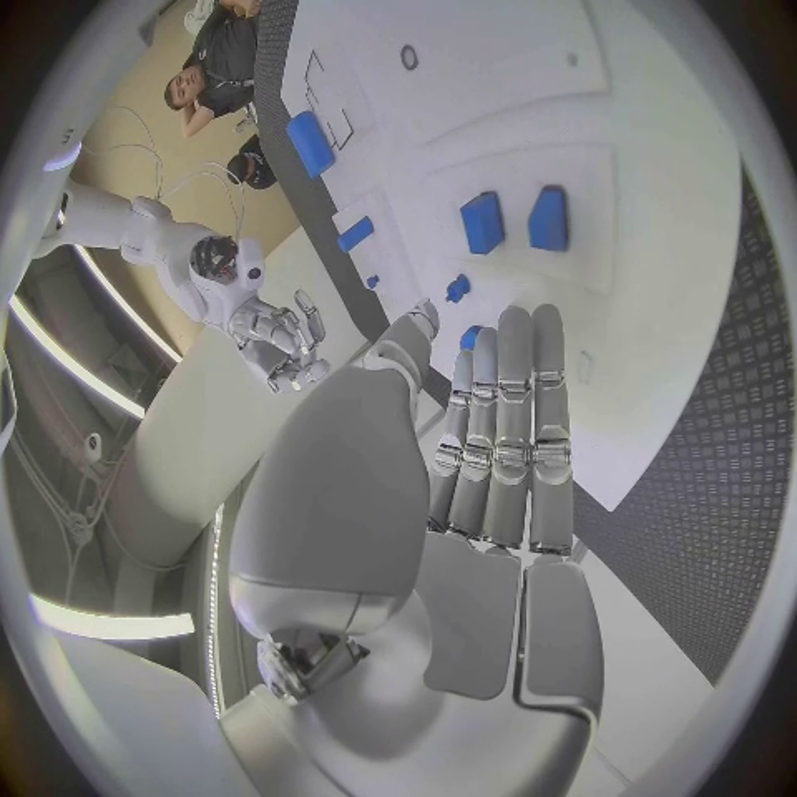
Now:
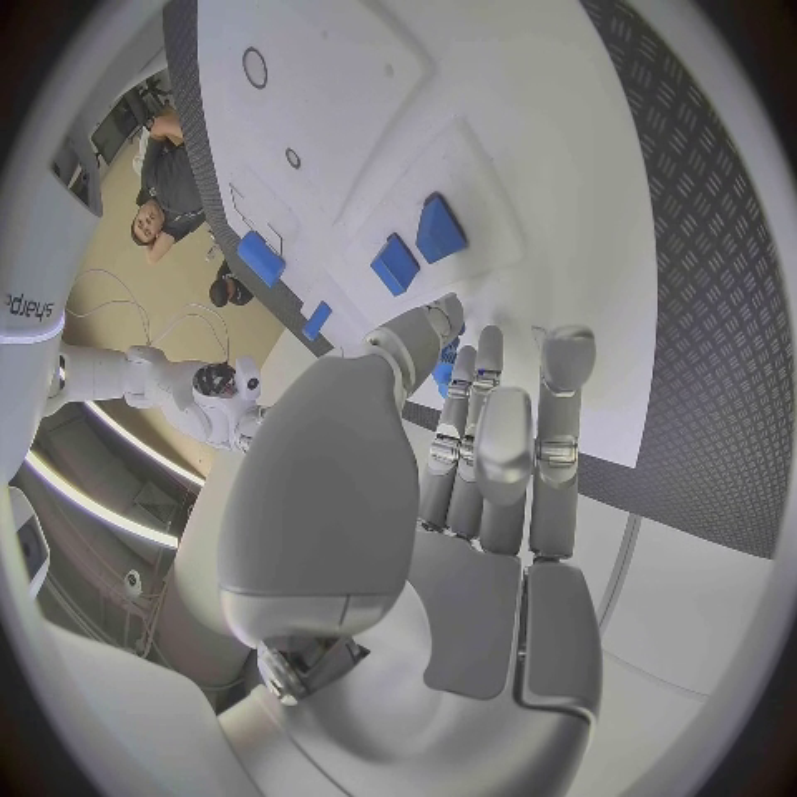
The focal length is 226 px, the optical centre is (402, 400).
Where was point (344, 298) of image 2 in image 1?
[394, 227]
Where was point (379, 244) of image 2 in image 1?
[470, 193]
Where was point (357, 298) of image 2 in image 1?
[411, 230]
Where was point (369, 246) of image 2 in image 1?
[457, 188]
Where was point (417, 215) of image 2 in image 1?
[531, 192]
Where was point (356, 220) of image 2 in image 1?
[451, 155]
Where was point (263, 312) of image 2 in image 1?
[281, 203]
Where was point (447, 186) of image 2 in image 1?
[574, 190]
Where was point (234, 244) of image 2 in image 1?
[282, 120]
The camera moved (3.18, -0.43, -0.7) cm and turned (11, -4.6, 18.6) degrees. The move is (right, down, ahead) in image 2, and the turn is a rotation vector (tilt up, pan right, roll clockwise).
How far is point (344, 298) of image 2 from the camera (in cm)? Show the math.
Same point in image 1: (394, 227)
Lens distortion: too large to triangulate
Depth by eye ≈ 21.2 cm
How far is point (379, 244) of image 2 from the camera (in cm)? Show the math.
Same point in image 1: (470, 193)
Lens distortion: too large to triangulate
Depth by eye ≈ 12.3 cm
